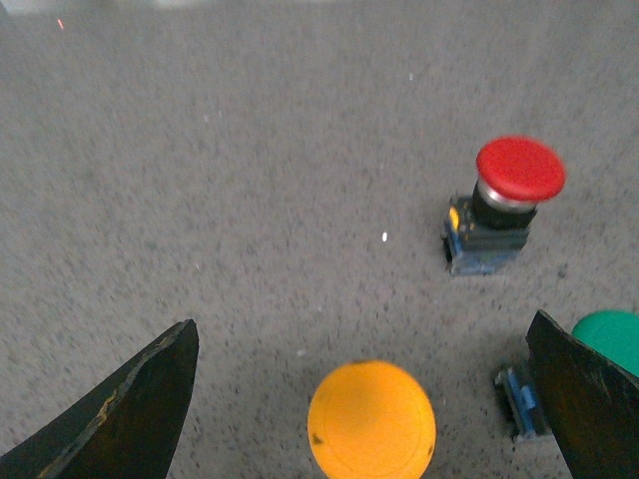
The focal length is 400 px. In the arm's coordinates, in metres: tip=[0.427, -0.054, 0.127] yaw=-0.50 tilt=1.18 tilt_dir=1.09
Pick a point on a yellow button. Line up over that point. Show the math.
Yellow button: at (371, 416)
Spot straight below the gripper: (347, 369)
Gap right in the picture: about 0.007 m
Gap up in the picture: about -0.015 m
Picture right, in the arm's axes = (cos(yaw), sin(yaw)) = (cos(-0.50), sin(-0.50)) = (0.878, -0.479)
Picture up, in the arm's axes = (-sin(yaw), cos(yaw)) = (0.479, 0.878)
Move = gap right * picture right + gap up * picture up = 0.007 * (0.878, -0.479) + (-0.015) * (0.479, 0.878) = (-0.001, -0.017) m
Target = tip + move = (0.427, -0.054) + (-0.001, -0.017) = (0.426, -0.071) m
Length of the move = sqrt((-0.001)^2 + (-0.017)^2) = 0.017 m
Lined up already (within 0.02 m)? 0.017 < 0.02, so yes
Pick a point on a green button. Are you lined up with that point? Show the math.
Green button: at (611, 331)
Spot straight below the gripper: (347, 369)
Gap right in the picture: about 0.090 m
Gap up in the picture: about 0.014 m
Picture right, in the arm's axes = (cos(yaw), sin(yaw)) = (cos(-0.50), sin(-0.50)) = (0.878, -0.479)
Picture up, in the arm's axes = (-sin(yaw), cos(yaw)) = (0.479, 0.878)
Move = gap right * picture right + gap up * picture up = 0.090 * (0.878, -0.479) + 0.014 * (0.479, 0.878) = (0.086, -0.031) m
Target = tip + move = (0.427, -0.054) + (0.086, -0.031) = (0.513, -0.085) m
Length of the move = sqrt(0.086^2 + (-0.031)^2) = 0.091 m
Lined up (within 0.02 m)? 0.091 >= 0.02, so no
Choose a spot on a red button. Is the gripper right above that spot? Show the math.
Red button: at (517, 167)
Spot straight below the gripper: (347, 369)
Gap right in the picture: about 0.076 m
Gap up in the picture: about 0.087 m
Picture right, in the arm's axes = (cos(yaw), sin(yaw)) = (cos(-0.50), sin(-0.50)) = (0.878, -0.479)
Picture up, in the arm's axes = (-sin(yaw), cos(yaw)) = (0.479, 0.878)
Move = gap right * picture right + gap up * picture up = 0.076 * (0.878, -0.479) + 0.087 * (0.479, 0.878) = (0.108, 0.040) m
Target = tip + move = (0.427, -0.054) + (0.108, 0.040) = (0.535, -0.014) m
Length of the move = sqrt(0.108^2 + 0.040^2) = 0.115 m
Lined up (within 0.02 m)? 0.115 >= 0.02, so no
